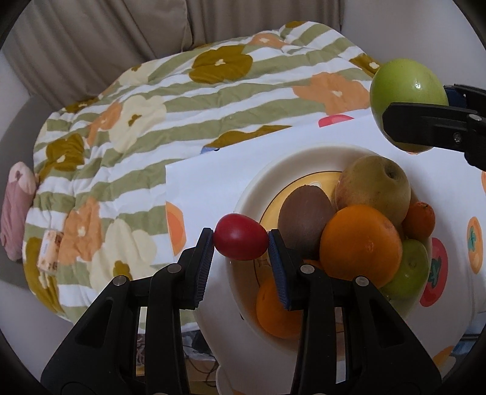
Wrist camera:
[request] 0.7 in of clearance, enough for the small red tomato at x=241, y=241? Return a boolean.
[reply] False
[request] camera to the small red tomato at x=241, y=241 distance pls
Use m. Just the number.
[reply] 0.106
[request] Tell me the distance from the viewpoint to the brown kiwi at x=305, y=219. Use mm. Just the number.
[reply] 132
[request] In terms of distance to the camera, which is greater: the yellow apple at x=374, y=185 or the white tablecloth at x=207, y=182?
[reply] white tablecloth
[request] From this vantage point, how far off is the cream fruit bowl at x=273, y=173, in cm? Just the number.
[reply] 16.5
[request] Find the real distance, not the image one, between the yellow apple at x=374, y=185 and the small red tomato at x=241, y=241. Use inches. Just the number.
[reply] 4.0
